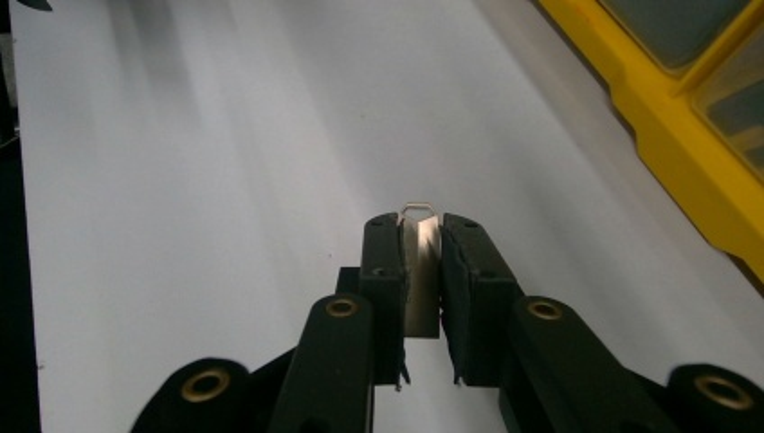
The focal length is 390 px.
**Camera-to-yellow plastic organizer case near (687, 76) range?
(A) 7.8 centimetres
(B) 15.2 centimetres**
(B) 15.2 centimetres

